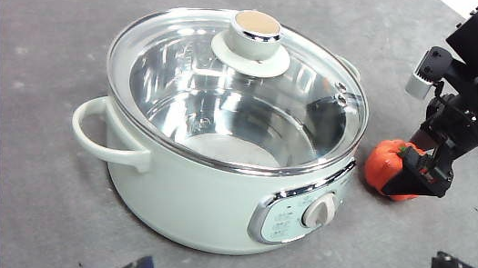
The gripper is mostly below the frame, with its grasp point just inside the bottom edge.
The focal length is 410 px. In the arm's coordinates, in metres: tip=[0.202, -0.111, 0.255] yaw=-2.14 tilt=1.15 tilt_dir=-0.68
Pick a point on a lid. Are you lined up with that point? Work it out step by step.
Lid: pixel (218, 114)
Going straight down, the gripper lands: below the picture
Gap right in the picture ≈ -0.046 m
Gap up in the picture ≈ 0.347 m
Picture right, in the arm's axes = (cos(yaw), sin(yaw)) = (cos(-2.14), sin(-2.14)) = (-0.539, -0.842)
Picture up, in the arm's axes = (-sin(yaw), cos(yaw)) = (0.842, -0.539)
Move = gap right × picture right + gap up × picture up = -0.046 × (-0.539, -0.842) + 0.347 × (0.842, -0.539) = (0.317, -0.148) m
New position = tip + move = (0.202, -0.111) + (0.317, -0.148) = (0.519, -0.259) m
Length of the move = √(0.317² + (-0.148)²) = 0.350 m
Lined up (within 0.02 m)? 0.350 ≥ 0.02, so no
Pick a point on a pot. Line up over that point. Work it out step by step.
Pot: pixel (236, 119)
Going straight down, the gripper lands: below the picture
Gap right in the picture ≈ -0.023 m
Gap up in the picture ≈ 0.349 m
Picture right, in the arm's axes = (cos(yaw), sin(yaw)) = (cos(-2.14), sin(-2.14)) = (-0.539, -0.842)
Picture up, in the arm's axes = (-sin(yaw), cos(yaw)) = (0.842, -0.539)
Move = gap right × picture right + gap up × picture up = -0.023 × (-0.539, -0.842) + 0.349 × (0.842, -0.539) = (0.306, -0.169) m
New position = tip + move = (0.202, -0.111) + (0.306, -0.169) = (0.508, -0.280) m
Length of the move = √(0.306² + (-0.169)²) = 0.350 m
Lined up already (within 0.02 m)? 0.350 ≥ 0.02, so no
